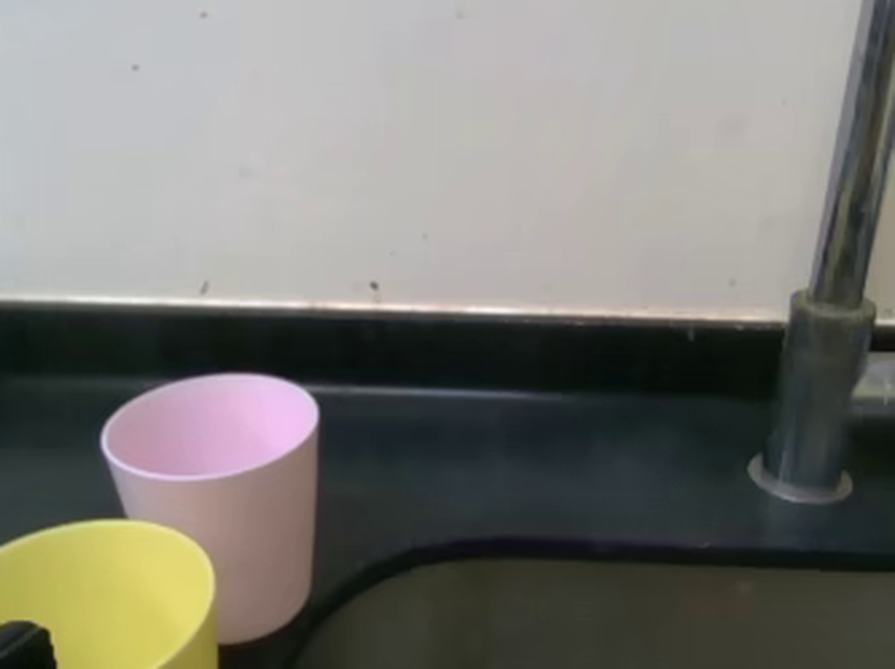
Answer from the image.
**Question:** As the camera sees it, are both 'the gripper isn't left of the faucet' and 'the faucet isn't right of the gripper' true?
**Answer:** no

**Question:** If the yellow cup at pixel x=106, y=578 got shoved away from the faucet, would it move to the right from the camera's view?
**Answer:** no

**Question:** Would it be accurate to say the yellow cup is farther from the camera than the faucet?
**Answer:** no

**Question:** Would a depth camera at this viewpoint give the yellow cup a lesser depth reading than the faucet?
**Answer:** yes

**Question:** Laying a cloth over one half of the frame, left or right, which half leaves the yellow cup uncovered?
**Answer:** right

